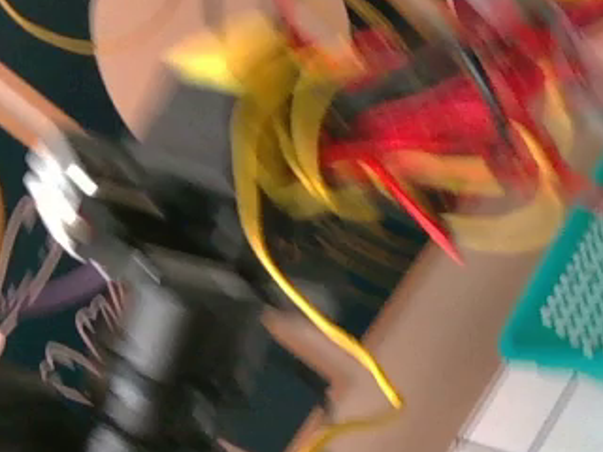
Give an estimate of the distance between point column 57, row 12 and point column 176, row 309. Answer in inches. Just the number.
20.2
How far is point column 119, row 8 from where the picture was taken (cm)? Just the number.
70.4
